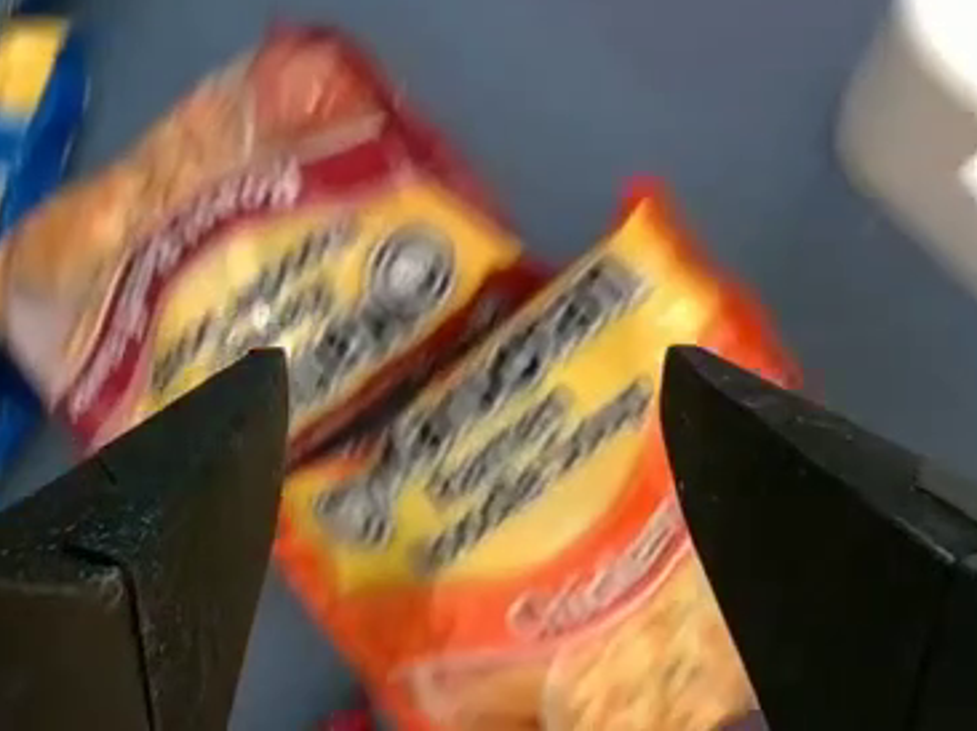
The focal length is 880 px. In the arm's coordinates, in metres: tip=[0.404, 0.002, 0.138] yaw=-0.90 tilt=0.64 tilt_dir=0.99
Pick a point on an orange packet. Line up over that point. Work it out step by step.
Orange packet: at (593, 492)
Going straight down, the gripper lands at: (559, 425)
Gap right in the picture ≈ 0.007 m
Gap up in the picture ≈ -0.014 m
Picture right, in the arm's axes = (cos(yaw), sin(yaw)) = (cos(-0.90), sin(-0.90)) = (0.622, -0.783)
Picture up, in the arm's axes = (-sin(yaw), cos(yaw)) = (0.783, 0.622)
Move = gap right * picture right + gap up * picture up = 0.007 * (0.622, -0.783) + (-0.014) * (0.783, 0.622) = (-0.007, -0.014) m
New position = tip + move = (0.404, 0.002) + (-0.007, -0.014) = (0.397, -0.012) m
Length of the move = sqrt((-0.007)^2 + (-0.014)^2) = 0.016 m
Lined up before the move (within 0.02 m)? 0.016 < 0.02, so yes
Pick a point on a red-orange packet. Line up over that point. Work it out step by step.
Red-orange packet: at (244, 292)
Going straight down, the gripper lands at: (559, 425)
Gap right in the picture ≈ -0.079 m
Gap up in the picture ≈ 0.034 m
Picture right, in the arm's axes = (cos(yaw), sin(yaw)) = (cos(-0.90), sin(-0.90)) = (0.622, -0.783)
Picture up, in the arm's axes = (-sin(yaw), cos(yaw)) = (0.783, 0.622)
Move = gap right * picture right + gap up * picture up = -0.079 * (0.622, -0.783) + 0.034 * (0.783, 0.622) = (-0.023, 0.083) m
New position = tip + move = (0.404, 0.002) + (-0.023, 0.083) = (0.381, 0.085) m
Length of the move = sqrt((-0.023)^2 + 0.083^2) = 0.086 m
Lined up before the move (within 0.02 m)? 0.086 >= 0.02, so no
